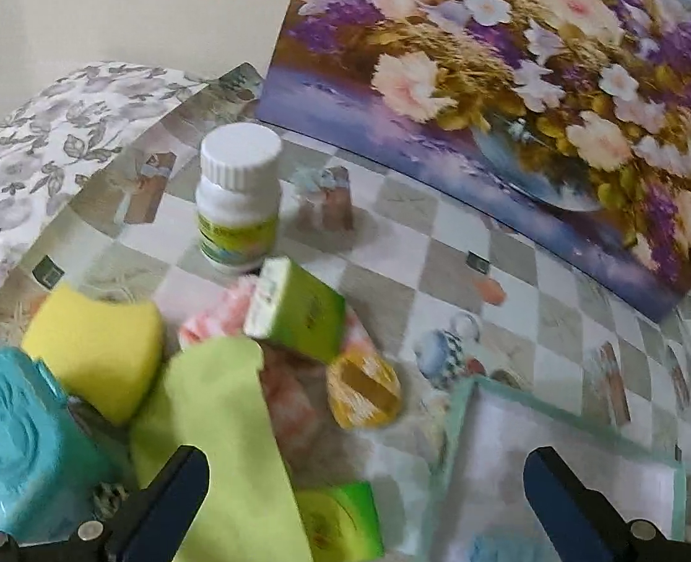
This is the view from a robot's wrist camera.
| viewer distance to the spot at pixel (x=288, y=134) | 15.9 inches |
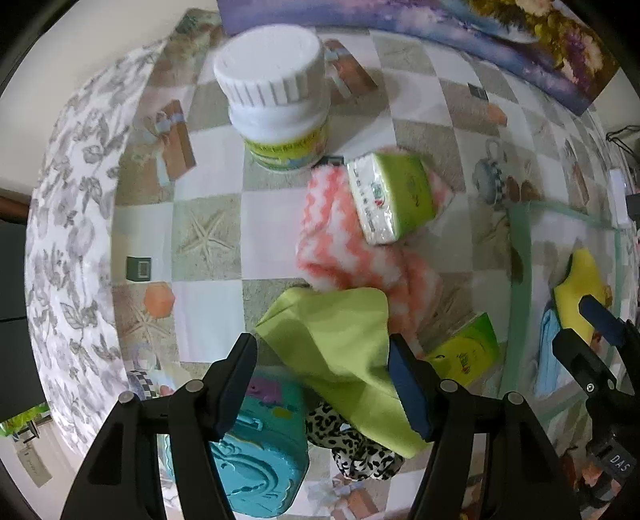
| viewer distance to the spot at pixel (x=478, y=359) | 6.0 inches |
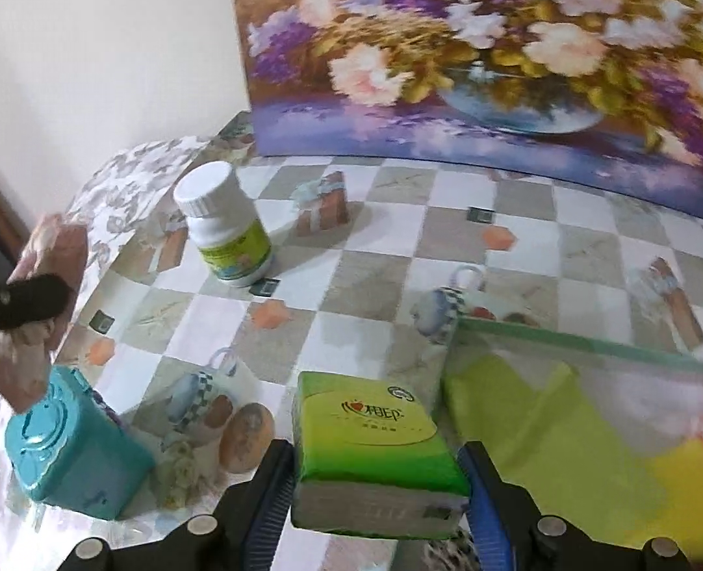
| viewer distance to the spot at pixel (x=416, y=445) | 4.0 inches |
